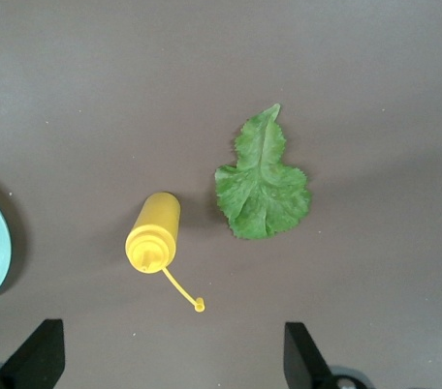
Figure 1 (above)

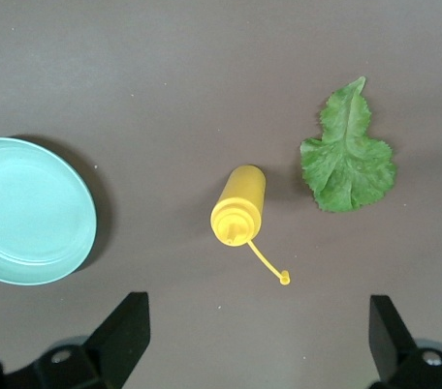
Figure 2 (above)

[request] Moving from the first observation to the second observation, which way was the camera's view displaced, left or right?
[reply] left
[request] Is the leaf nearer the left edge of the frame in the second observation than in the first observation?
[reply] no
